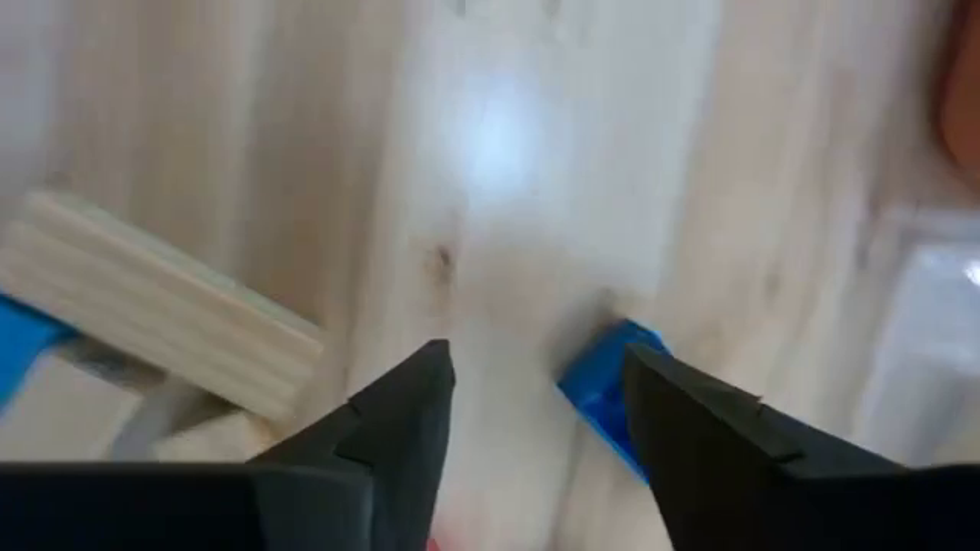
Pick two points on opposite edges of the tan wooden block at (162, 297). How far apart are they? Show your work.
Physical size ≈ 2.8 cm
Edge pixels: (134, 355), (184, 254)
Size in the image = √((184 − 134)² + (355 − 254)²) = 113 px
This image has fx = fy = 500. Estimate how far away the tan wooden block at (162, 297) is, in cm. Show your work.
Depth = focal length × physical size / size in the image = 500 × 2.8 / 113 = 12.4 cm
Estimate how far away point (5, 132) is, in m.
0.118
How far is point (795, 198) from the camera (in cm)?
17.1
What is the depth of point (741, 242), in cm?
17.0
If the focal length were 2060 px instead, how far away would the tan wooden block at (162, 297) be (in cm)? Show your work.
Depth = focal length × physical size / size in the image = 2060 × 2.8 / 113 = 51.0 cm
